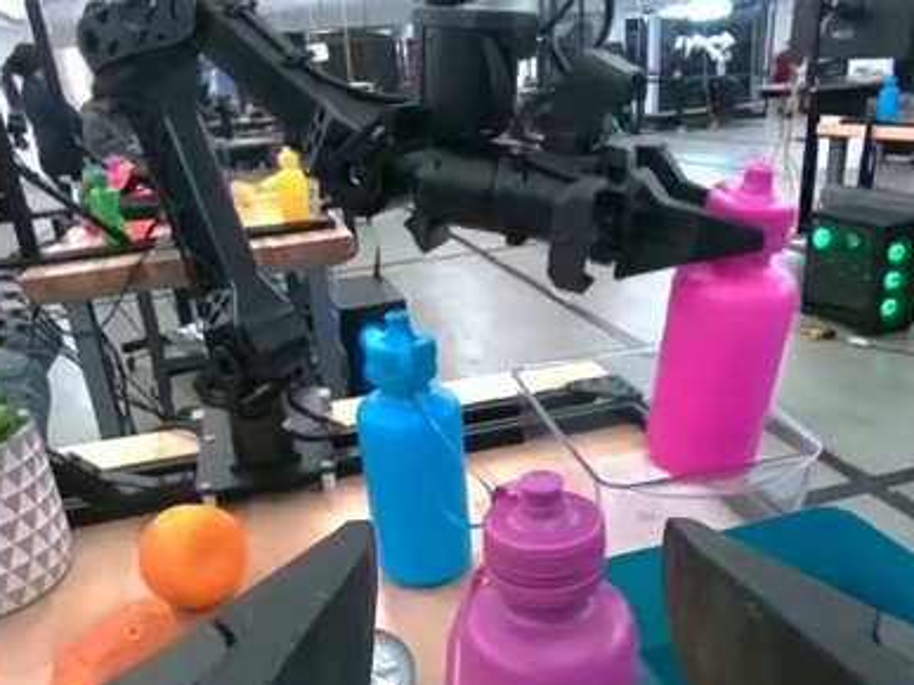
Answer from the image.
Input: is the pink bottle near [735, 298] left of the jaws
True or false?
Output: false
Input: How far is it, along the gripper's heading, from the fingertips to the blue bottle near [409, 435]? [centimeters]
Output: 37.3 cm
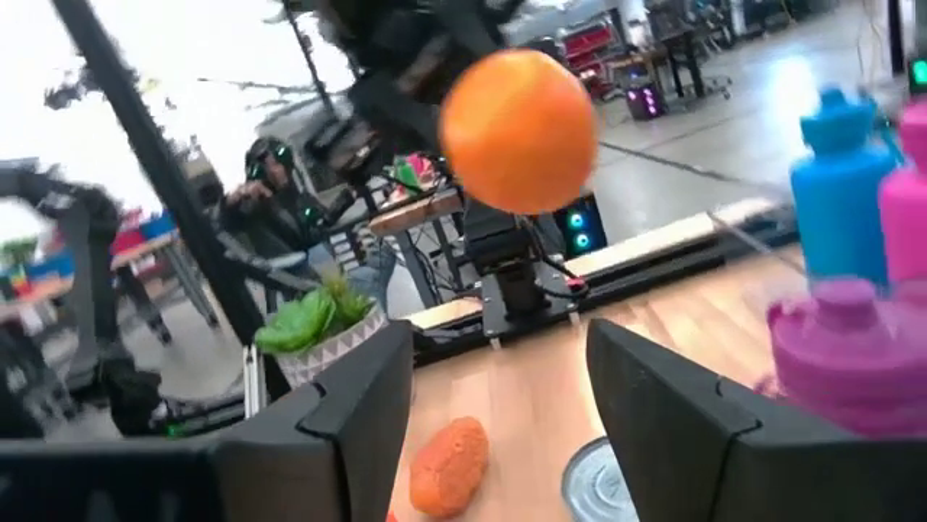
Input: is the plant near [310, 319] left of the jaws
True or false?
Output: true
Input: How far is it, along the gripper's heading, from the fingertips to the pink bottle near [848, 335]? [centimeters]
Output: 4.2 cm
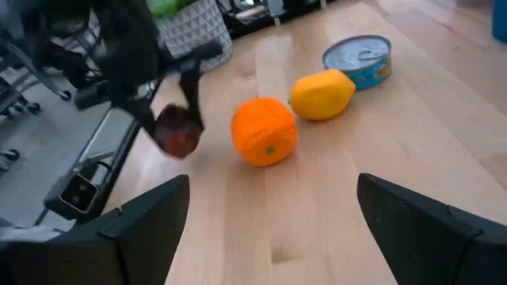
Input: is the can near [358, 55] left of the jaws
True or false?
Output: false
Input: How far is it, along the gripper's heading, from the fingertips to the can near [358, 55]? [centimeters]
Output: 25.6 cm
